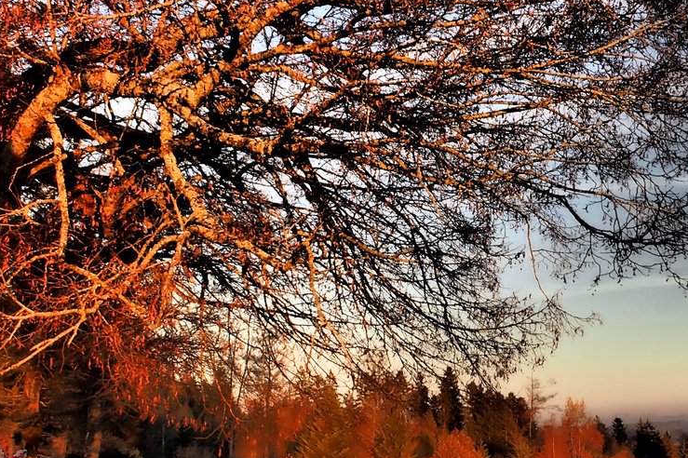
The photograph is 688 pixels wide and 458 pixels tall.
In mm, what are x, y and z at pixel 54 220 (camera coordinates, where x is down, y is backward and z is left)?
(-121, -8174, 2660)

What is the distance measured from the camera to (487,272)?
791cm

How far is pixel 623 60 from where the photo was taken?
23.3ft

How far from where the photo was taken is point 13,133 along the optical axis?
26.1 ft

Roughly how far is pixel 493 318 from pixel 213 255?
2.73 meters

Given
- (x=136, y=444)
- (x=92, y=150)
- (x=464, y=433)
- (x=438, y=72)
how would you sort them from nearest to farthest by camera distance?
1. (x=438, y=72)
2. (x=92, y=150)
3. (x=136, y=444)
4. (x=464, y=433)

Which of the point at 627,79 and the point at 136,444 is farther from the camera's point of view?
the point at 136,444

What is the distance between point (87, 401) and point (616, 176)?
2150cm

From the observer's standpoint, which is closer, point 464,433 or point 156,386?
point 156,386

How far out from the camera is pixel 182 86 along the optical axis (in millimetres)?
7055

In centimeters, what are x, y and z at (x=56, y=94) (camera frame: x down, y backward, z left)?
(-125, -772, 254)

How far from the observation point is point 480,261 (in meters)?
7.92

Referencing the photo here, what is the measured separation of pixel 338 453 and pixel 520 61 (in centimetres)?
4624

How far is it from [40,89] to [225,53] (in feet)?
7.57

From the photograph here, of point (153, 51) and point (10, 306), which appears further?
point (10, 306)

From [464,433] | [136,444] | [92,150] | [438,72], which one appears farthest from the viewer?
[464,433]

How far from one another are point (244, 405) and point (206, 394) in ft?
1.53

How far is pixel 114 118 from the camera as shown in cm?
817

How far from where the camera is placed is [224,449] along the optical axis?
309 inches

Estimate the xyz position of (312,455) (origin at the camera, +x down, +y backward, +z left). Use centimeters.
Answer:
(1352, -5106, 157)

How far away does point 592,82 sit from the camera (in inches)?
274

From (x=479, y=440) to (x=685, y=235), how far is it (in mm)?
51546

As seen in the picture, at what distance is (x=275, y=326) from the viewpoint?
7746mm
